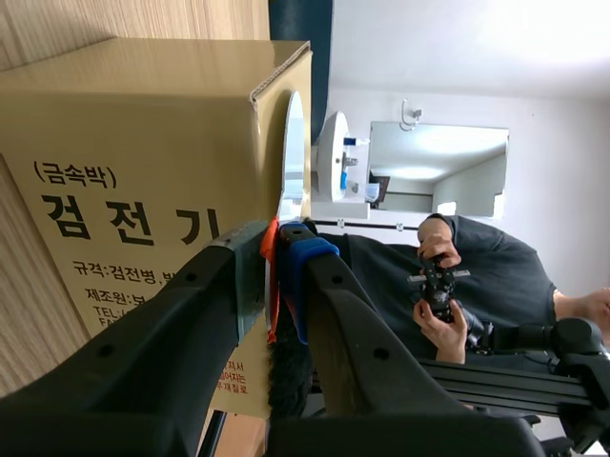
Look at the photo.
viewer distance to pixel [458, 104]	2.56 metres
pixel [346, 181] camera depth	2.63 metres
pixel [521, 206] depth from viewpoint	2.53 metres
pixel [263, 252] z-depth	0.11 metres
